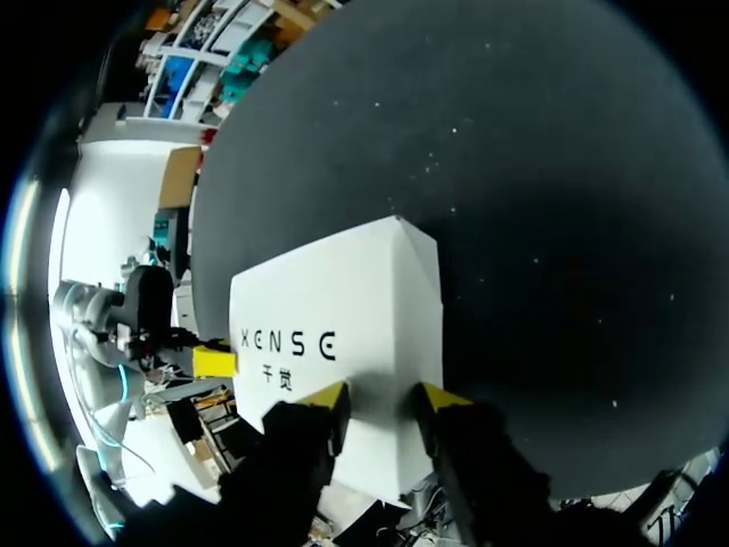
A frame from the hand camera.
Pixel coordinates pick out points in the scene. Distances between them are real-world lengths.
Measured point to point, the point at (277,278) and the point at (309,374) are 69mm apart.
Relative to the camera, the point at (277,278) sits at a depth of 153mm.
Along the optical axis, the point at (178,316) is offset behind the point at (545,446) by 1774mm.
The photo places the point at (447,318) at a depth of 144mm.
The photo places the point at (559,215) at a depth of 99mm.
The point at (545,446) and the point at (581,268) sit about 116mm from each other.
